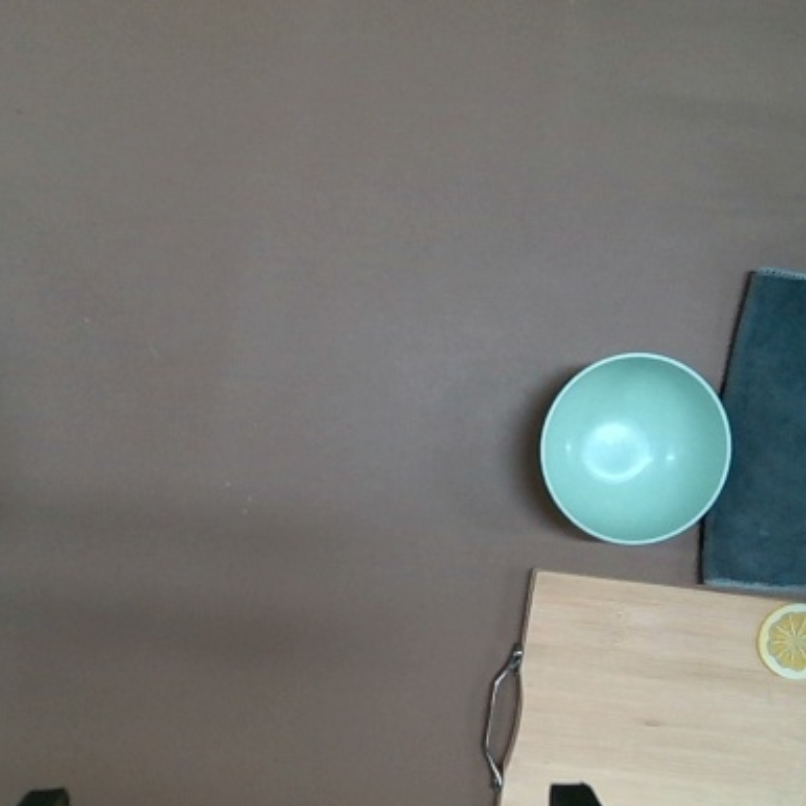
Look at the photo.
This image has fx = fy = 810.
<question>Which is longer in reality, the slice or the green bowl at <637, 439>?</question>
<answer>The green bowl</answer>
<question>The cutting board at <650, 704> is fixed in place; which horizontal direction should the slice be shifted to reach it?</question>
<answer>Left</answer>
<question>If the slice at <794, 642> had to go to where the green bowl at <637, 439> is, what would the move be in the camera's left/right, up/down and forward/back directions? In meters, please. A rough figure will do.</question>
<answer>Left by 0.12m; up by 0.15m; back by 0.01m</answer>
